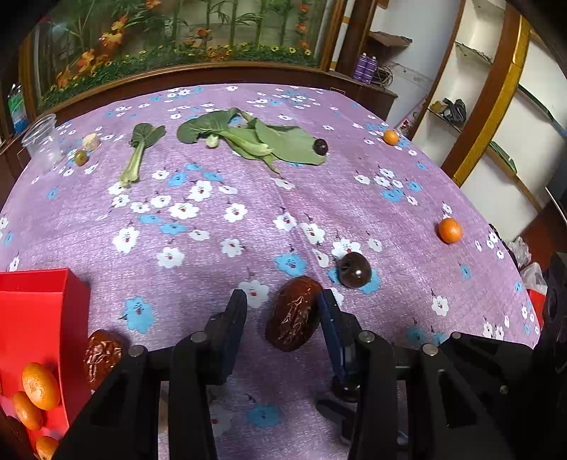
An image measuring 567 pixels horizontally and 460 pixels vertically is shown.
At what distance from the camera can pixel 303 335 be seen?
0.119 m

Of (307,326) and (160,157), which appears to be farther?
(160,157)

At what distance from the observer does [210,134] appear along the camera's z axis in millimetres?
267

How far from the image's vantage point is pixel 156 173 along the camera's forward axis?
21.0 centimetres

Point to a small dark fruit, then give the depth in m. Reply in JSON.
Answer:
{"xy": [321, 146], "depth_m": 0.277}

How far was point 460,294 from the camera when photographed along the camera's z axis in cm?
18.1

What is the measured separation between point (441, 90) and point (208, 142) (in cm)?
135.7

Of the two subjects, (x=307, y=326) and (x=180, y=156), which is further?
(x=180, y=156)

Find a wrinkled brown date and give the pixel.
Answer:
(103,356)

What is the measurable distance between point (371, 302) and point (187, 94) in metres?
0.529

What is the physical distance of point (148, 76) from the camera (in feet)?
2.264

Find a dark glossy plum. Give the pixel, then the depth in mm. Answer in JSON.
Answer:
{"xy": [354, 271], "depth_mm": 156}

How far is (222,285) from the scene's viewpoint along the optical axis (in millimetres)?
149

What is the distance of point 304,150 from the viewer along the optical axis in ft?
0.934

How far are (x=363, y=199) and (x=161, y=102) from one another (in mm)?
452

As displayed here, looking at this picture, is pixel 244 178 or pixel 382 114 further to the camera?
pixel 382 114

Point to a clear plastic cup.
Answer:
(41,142)

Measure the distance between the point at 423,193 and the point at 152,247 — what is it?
0.361 meters

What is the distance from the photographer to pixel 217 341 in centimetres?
7.6

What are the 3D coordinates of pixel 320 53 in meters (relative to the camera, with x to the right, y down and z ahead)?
(0.240, -1.175, 0.999)

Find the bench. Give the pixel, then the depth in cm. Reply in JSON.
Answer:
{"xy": [248, 198], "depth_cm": 20.5}

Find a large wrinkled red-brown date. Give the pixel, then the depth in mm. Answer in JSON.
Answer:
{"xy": [293, 313], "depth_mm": 120}

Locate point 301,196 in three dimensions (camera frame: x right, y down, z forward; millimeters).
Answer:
(19, -42, 217)
